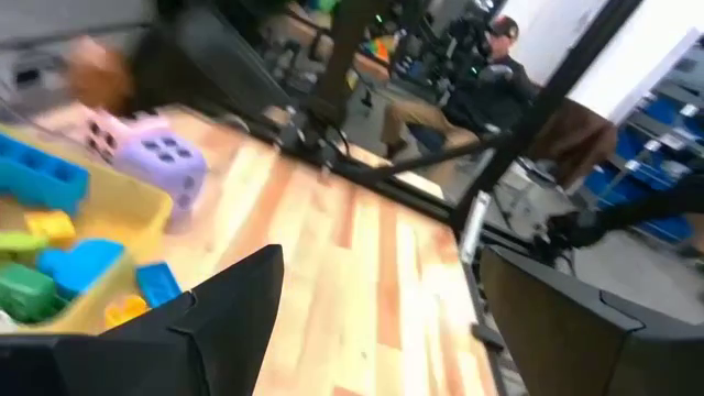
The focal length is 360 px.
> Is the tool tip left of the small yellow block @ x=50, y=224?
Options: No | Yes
No
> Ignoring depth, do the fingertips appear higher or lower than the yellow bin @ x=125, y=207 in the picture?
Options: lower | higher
lower
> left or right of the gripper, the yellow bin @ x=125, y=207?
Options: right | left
left
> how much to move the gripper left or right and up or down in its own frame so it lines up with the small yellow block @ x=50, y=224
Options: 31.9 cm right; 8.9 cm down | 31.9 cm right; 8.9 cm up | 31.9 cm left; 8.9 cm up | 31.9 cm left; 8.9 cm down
31.9 cm left; 8.9 cm down
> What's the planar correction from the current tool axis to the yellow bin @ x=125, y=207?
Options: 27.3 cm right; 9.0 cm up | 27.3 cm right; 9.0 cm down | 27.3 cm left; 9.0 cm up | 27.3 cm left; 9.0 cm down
27.3 cm left; 9.0 cm down
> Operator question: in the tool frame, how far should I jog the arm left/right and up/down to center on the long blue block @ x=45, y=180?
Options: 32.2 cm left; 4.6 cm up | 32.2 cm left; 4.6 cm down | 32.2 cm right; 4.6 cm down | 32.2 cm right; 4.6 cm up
32.2 cm left; 4.6 cm down
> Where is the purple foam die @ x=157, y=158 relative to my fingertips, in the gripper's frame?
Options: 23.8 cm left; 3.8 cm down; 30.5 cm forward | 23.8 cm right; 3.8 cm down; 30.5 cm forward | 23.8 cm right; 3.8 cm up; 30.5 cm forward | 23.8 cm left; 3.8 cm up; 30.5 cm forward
23.8 cm left; 3.8 cm down; 30.5 cm forward
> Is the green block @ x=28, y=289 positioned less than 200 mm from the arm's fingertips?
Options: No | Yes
No
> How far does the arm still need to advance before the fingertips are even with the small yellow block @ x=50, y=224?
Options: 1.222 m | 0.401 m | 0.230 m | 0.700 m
0.230 m
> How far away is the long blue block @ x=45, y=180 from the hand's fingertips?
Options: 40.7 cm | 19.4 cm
40.7 cm
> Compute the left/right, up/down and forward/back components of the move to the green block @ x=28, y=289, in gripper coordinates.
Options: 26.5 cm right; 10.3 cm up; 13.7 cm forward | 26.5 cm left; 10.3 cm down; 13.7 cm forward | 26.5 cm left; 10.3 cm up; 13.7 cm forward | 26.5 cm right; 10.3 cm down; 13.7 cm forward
26.5 cm left; 10.3 cm down; 13.7 cm forward
